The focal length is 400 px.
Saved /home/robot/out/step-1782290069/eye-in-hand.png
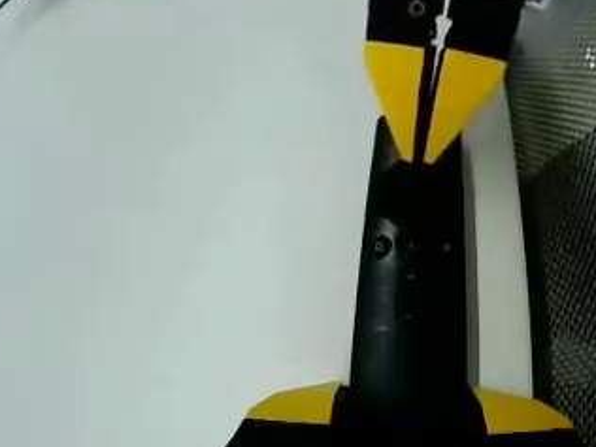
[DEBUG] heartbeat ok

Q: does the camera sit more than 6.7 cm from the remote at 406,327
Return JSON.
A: {"estimate": true}
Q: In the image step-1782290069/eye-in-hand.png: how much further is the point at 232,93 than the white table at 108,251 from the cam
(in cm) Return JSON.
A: {"estimate_cm": 3.4}
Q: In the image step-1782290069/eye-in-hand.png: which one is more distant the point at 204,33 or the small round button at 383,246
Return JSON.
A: {"estimate": "point at 204,33"}
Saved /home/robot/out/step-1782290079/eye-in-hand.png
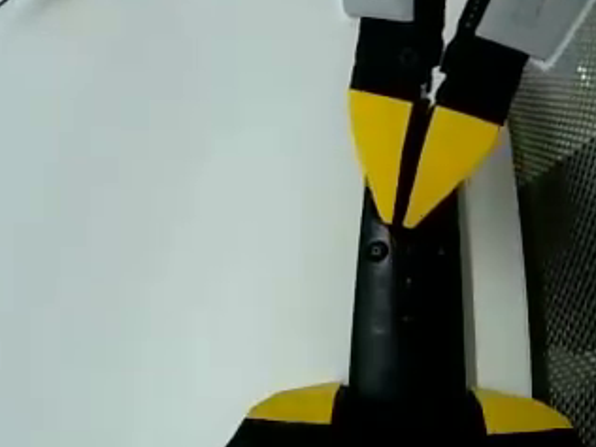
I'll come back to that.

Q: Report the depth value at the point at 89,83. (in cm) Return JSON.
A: {"estimate_cm": 27.9}
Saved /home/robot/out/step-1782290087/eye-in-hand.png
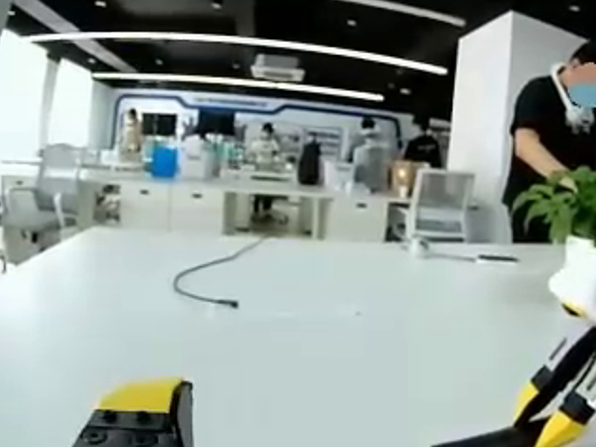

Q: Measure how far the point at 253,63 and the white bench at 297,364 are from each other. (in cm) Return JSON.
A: {"estimate_cm": 505.5}
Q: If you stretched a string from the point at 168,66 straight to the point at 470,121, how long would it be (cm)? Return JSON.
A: {"estimate_cm": 418.9}
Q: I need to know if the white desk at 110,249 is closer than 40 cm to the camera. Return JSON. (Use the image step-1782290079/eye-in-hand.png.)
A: {"estimate": true}
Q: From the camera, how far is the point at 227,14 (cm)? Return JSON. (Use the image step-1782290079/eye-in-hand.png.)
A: {"estimate_cm": 28.8}
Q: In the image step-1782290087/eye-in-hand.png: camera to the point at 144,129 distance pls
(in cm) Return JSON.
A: {"estimate_cm": 498.6}
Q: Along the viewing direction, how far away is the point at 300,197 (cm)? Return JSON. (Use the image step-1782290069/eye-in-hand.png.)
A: {"estimate_cm": 18.0}
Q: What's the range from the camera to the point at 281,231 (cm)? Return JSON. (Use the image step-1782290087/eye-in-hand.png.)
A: {"estimate_cm": 379.3}
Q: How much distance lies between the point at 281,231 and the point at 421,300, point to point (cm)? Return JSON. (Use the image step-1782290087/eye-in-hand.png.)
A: {"estimate_cm": 310.9}
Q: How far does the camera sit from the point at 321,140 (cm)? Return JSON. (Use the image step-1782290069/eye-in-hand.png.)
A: {"estimate_cm": 19.3}
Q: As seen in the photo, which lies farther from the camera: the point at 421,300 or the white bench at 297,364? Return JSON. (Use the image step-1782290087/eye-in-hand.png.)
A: {"estimate": "point at 421,300"}
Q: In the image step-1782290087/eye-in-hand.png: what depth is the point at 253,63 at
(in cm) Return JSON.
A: {"estimate_cm": 496.0}
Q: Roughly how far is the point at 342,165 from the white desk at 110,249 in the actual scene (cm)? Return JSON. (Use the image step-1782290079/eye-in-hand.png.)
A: {"estimate_cm": 12.5}
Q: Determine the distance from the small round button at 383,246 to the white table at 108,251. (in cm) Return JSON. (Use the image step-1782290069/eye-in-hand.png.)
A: {"estimate_cm": 14.1}
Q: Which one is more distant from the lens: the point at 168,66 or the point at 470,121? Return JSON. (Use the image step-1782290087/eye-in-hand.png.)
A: {"estimate": "point at 168,66"}
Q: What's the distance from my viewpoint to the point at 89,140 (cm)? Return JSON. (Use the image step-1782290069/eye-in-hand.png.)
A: {"estimate_cm": 24.4}
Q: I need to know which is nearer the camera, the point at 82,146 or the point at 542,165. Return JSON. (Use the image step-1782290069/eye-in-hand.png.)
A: {"estimate": "point at 542,165"}
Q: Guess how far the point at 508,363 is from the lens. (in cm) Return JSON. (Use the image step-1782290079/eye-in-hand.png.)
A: {"estimate_cm": 12.2}
